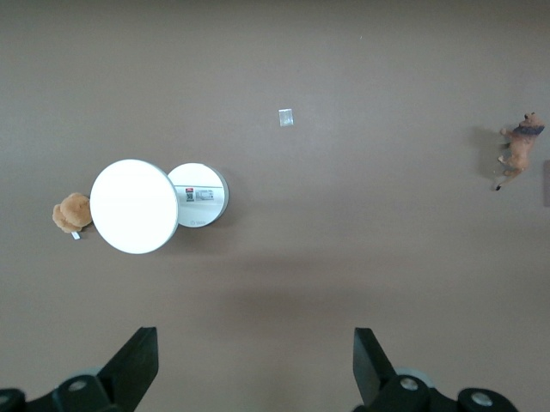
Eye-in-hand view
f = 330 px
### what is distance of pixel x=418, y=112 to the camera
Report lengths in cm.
about 60.0cm

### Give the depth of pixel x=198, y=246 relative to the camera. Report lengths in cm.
about 64.7cm

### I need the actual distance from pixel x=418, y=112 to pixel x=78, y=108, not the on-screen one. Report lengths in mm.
about 639mm

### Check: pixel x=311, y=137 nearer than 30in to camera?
yes

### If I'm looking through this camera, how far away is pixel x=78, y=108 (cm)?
about 63.3cm

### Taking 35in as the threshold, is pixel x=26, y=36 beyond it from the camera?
no

